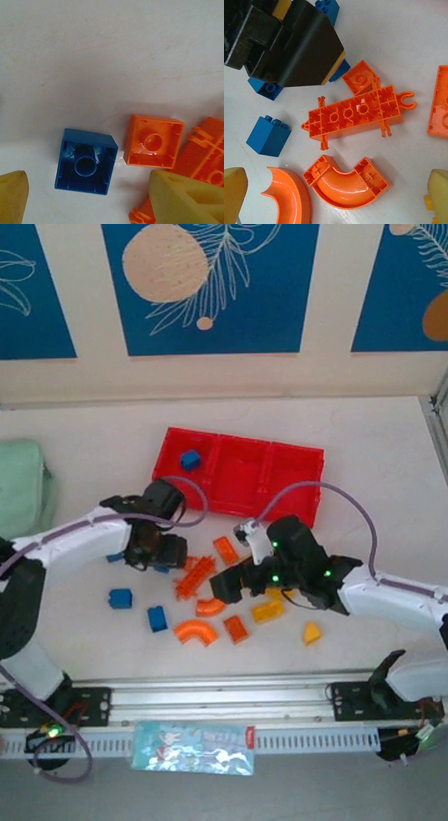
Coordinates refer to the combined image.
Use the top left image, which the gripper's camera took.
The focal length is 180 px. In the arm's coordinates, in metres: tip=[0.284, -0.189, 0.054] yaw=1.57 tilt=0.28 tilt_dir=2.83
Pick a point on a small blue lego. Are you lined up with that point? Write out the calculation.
Small blue lego: pixel (86, 161)
Where the gripper would land: (86, 167)
Gap right in the image ≈ 0.000 m
Gap up in the image ≈ 0.001 m
Image right, in the arm's axes = (cos(yaw), sin(yaw)) = (cos(1.57), sin(1.57)) = (0.001, 1.000)
Image up, in the arm's axes = (-sin(yaw), cos(yaw)) = (-1.000, 0.001)
Move = gap right × image right + gap up × image up = 0.000 × (0.001, 1.000) + 0.001 × (-1.000, 0.001) = (-0.001, 0.000) m
New position = tip + move = (0.284, -0.189) + (-0.001, 0.000) = (0.283, -0.189) m
Distance to move = √((-0.001)² + 0.000²) = 0.001 m
Lined up (within 0.02 m)? 0.001 < 0.02, so yes
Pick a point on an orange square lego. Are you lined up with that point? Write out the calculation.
Orange square lego: pixel (152, 147)
Where the gripper would land: (86, 167)
Gap right in the image ≈ 0.044 m
Gap up in the image ≈ 0.007 m
Image right, in the arm's axes = (cos(yaw), sin(yaw)) = (cos(1.57), sin(1.57)) = (0.001, 1.000)
Image up, in the arm's axes = (-sin(yaw), cos(yaw)) = (-1.000, 0.001)
Move = gap right × image right + gap up × image up = 0.044 × (0.001, 1.000) + 0.007 × (-1.000, 0.001) = (-0.007, 0.044) m
New position = tip + move = (0.284, -0.189) + (-0.007, 0.044) = (0.277, -0.145) m
Distance to move = √((-0.007)² + 0.044²) = 0.045 m
Lined up (within 0.02 m)? 0.045 ≥ 0.02, so no
